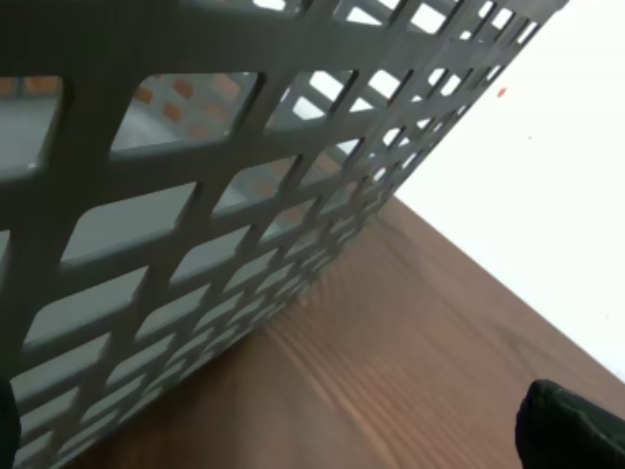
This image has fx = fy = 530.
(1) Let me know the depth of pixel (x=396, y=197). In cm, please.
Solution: 67.7cm
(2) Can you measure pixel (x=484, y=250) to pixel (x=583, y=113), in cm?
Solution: 18.0cm
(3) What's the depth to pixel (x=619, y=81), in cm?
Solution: 55.1cm
